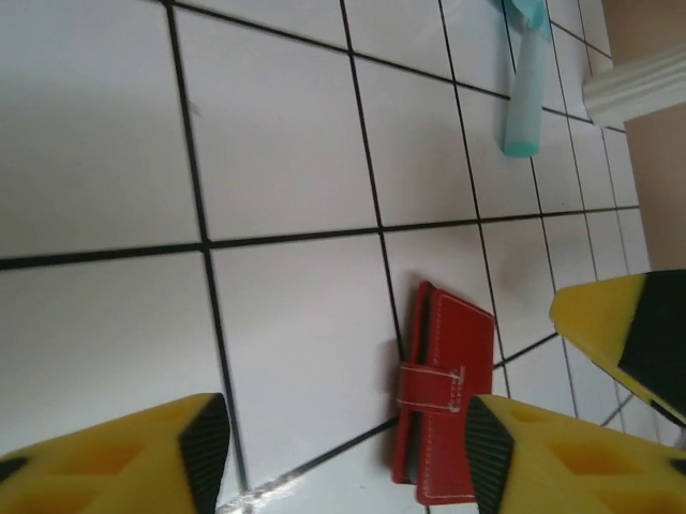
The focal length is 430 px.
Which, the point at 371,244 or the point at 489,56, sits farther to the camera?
the point at 489,56

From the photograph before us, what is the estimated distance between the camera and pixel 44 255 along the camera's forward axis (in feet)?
0.43

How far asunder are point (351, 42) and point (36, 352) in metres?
0.21

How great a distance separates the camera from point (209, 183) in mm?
171

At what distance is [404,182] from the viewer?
0.25 m

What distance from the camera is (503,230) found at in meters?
0.32

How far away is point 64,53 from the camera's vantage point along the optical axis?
143mm

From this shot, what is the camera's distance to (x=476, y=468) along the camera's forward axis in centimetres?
8.8

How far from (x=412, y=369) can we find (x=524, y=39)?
29.4cm

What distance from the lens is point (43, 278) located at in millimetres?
132

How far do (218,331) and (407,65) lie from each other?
0.20 meters

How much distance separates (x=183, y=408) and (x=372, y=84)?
212mm

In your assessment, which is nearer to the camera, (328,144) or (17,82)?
(17,82)

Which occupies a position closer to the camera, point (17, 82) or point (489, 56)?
point (17, 82)

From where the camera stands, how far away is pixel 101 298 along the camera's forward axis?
14.1 cm

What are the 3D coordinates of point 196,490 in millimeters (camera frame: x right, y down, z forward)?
(-27, 43, 77)

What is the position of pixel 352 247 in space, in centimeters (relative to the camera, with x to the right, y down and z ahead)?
(0.6, -0.6, 21.6)
